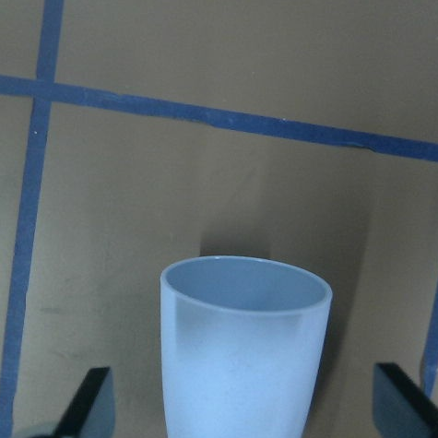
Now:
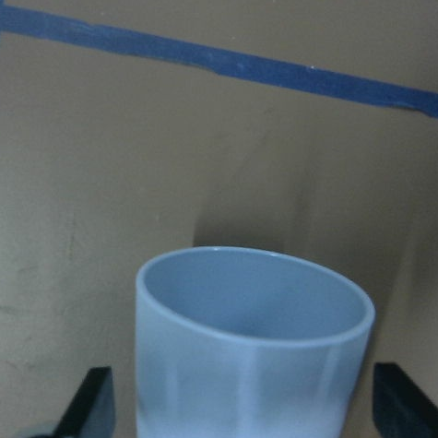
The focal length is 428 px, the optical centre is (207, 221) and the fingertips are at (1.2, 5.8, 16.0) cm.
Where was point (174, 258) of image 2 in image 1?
[186, 265]
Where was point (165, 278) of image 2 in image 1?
[181, 278]
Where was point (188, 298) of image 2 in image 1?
[200, 292]
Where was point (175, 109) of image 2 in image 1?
[183, 153]
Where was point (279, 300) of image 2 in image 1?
[267, 295]
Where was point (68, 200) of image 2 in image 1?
[104, 225]
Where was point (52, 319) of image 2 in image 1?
[91, 317]
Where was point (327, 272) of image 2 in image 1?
[302, 272]
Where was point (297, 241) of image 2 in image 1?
[279, 249]
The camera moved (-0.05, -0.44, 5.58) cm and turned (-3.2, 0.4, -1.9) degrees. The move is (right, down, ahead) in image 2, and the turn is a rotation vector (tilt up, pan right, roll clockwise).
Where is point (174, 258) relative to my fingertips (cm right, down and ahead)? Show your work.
Match in image 1: (186, 265)
Lens distortion: small
Without the rotation = (186, 265) rotated by (3.2, -0.4, 1.9) degrees = (182, 240)
Disparity in y = 240 - 258 = -18 px
Pixels from centre = 240 - 221 = 19 px
Depth = (focal length * move down - pixels from centre * move ahead) / disparity = (428 * (-0.44) - 19 * 5.58) / (-18) = (-188.32 - 106.02) / (-18) = -294.34 / (-18) = 16.4 cm
Right of the camera = (x - centre x) * depth / focal length = (174 - 207) * 16.4 / 428 = -1.3 cm
Down from the camera = (y - centre y) * depth / focal length = (258 - 221) * 16.4 / 428 = 1.4 cm
From the fingertips = (right, down, depth) - fingertips = (-1.3, 1.4, 16.4) - (1.2, 5.8, 16.0) = (-2.5, -4.4, 0.4) cm
Is that point where the fingertips would close? no
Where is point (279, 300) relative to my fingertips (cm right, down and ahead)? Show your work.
Match in image 1: (267, 295)
Lens distortion: small
Without the rotation = (267, 295) rotated by (3.2, -0.4, 1.9) degrees = (261, 272)
Disparity in y = 272 - 300 = -28 px
Pixels from centre = 272 - 221 = 51 px
Depth = (focal length * move down - pixels from centre * move ahead) / disparity = (428 * (-0.44) - 51 * 5.58) / (-28) = (-188.32 - 284.58) / (-28) = -472.9 / (-28) = 16.9 cm
Right of the camera = (x - centre x) * depth / focal length = (279 - 207) * 16.9 / 428 = 2.8 cm
Down from the camera = (y - centre y) * depth / focal length = (300 - 221) * 16.9 / 428 = 3.1 cm
From the fingertips = (right, down, depth) - fingertips = (2.8, 3.1, 16.9) - (1.2, 5.8, 16.0) = (1.6, -2.7, 0.9) cm
Is that point where the fingertips would close? no
